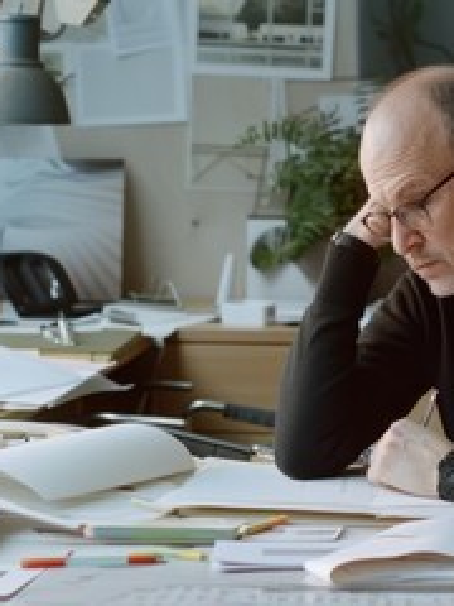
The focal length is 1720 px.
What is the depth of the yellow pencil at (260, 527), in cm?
179.1
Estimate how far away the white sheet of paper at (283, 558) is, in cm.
164.8
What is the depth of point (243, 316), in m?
3.71
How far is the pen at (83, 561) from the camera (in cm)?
164.1
